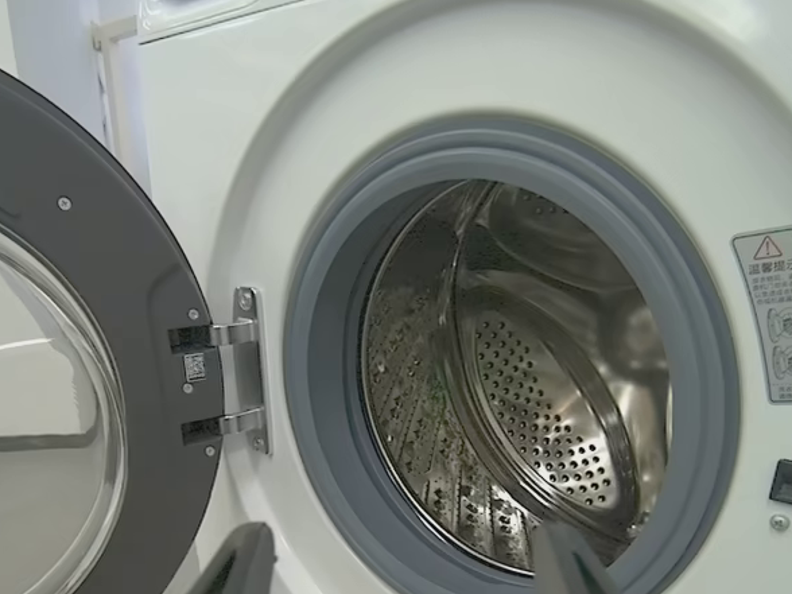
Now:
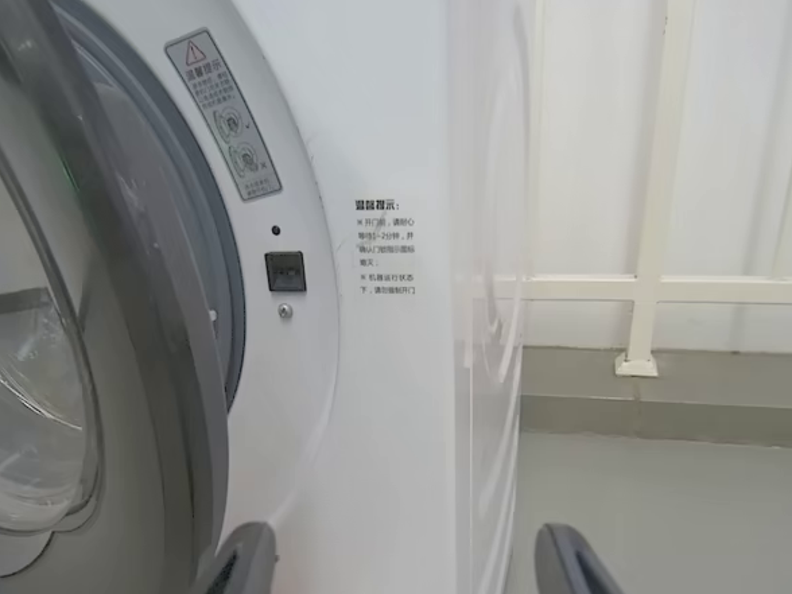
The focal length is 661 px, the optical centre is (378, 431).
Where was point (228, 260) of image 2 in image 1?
[724, 453]
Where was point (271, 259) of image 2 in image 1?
[784, 466]
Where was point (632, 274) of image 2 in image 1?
out of view
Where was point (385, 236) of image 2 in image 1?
out of view
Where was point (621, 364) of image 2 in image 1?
out of view
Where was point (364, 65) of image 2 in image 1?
out of view
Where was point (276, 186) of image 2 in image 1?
out of view
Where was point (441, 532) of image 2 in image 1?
out of view
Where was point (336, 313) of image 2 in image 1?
out of view
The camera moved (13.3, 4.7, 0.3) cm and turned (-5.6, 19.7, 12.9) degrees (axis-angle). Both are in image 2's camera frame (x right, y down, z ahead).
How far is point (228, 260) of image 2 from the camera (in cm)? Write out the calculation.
Match in image 1: (724, 453)
Lens distortion: small
With the camera's turn undone = (724, 453) rotated by (5.6, -19.7, -12.9) degrees = (463, 343)
Parallax in x = 463 − 228 = 235 px
Pixels from centre = 463 − 378 = 85 px
Depth = (focal length × move right − pixels from centre × move ahead) ÷ parallax = (661 × 13.3 − 85 × 0.3) ÷ 235 = (8791.3 − 25.5) ÷ 235 = 8765.8 ÷ 235 = 37.3 cm
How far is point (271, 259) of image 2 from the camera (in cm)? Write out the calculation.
Match in image 1: (784, 466)
Lens distortion: small
With the camera's turn undone = (784, 466) rotated by (5.6, -19.7, -12.9) degrees = (511, 344)
Parallax in x = 511 − 271 = 240 px
Pixels from centre = 511 − 378 = 133 px
Depth = (focal length × move right − pixels from centre × move ahead) ÷ parallax = (661 × 13.3 − 133 × 0.3) ÷ 240 = (8791.3 − 39.9) ÷ 240 = 8751.4 ÷ 240 = 36.5 cm
